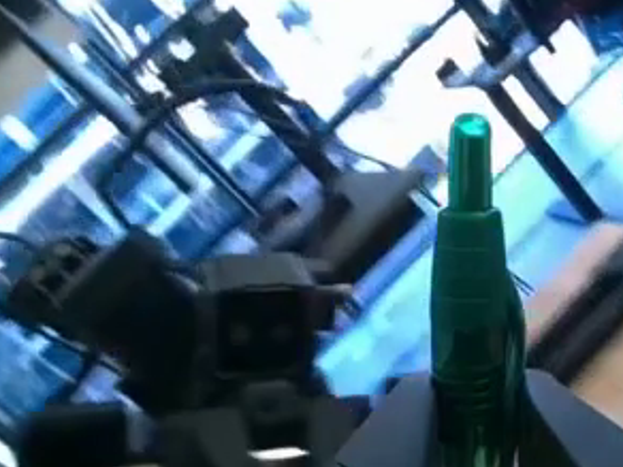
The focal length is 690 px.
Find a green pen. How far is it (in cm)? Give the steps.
Pixel: (476, 303)
Edges: (434, 392), (524, 389)
Span in pixels = sqrt((524 - 434)^2 + (392 - 389)^2) = 90 px
Physical span ≈ 1.3 cm
Distance from the camera = focal length * physical span / span in pixels = 690 * 1.3 / 90 = 10.0 cm
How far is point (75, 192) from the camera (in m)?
3.132
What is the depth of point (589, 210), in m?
2.754
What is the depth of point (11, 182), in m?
3.045
